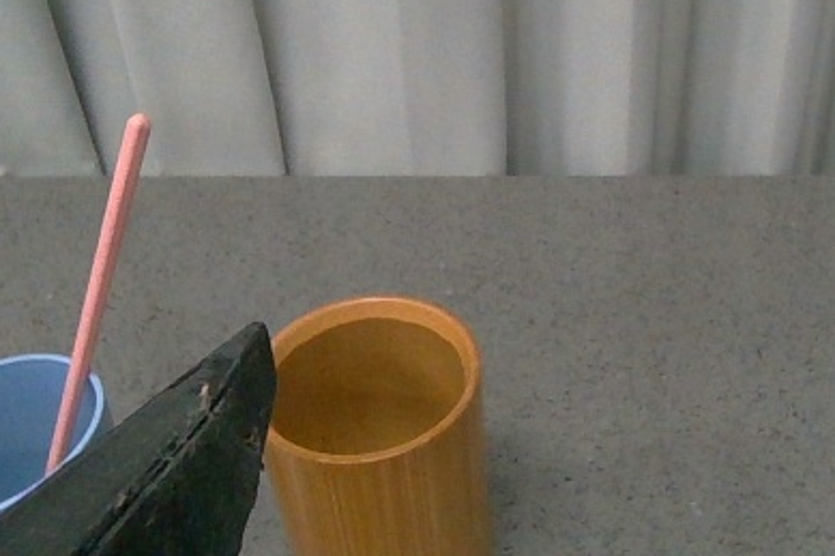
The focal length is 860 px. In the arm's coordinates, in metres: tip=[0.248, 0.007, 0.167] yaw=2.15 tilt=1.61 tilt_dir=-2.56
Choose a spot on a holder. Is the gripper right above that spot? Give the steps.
Holder: at (376, 473)
Spot straight below the gripper: below the picture
Gap right in the picture ≈ -0.067 m
Gap up in the picture ≈ 0.120 m
Picture right, in the arm's axes = (cos(yaw), sin(yaw)) = (cos(2.15), sin(2.15)) = (-0.547, 0.837)
Picture up, in the arm's axes = (-sin(yaw), cos(yaw)) = (-0.837, -0.547)
Move = gap right × picture right + gap up × picture up = -0.067 × (-0.547, 0.837) + 0.120 × (-0.837, -0.547) = (-0.064, -0.122) m
Goal = tip + move = (0.248, 0.007) + (-0.064, -0.122) = (0.184, -0.115) m
Distance to move = √((-0.064)² + (-0.122)²) = 0.138 m
Lined up (within 0.02 m)? 0.138 ≥ 0.02, so no
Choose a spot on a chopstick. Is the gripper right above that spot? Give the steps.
Chopstick: at (99, 288)
Spot straight below the gripper: below the picture
Gap right in the picture ≈ -0.173 m
Gap up in the picture ≈ 0.173 m
Picture right, in the arm's axes = (cos(yaw), sin(yaw)) = (cos(2.15), sin(2.15)) = (-0.547, 0.837)
Picture up, in the arm's axes = (-sin(yaw), cos(yaw)) = (-0.837, -0.547)
Move = gap right × picture right + gap up × picture up = -0.173 × (-0.547, 0.837) + 0.173 × (-0.837, -0.547) = (-0.050, -0.239) m
Goal = tip + move = (0.248, 0.007) + (-0.050, -0.239) = (0.198, -0.232) m
Distance to move = √((-0.050)² + (-0.239)²) = 0.244 m
Lined up (within 0.02 m)? 0.244 ≥ 0.02, so no
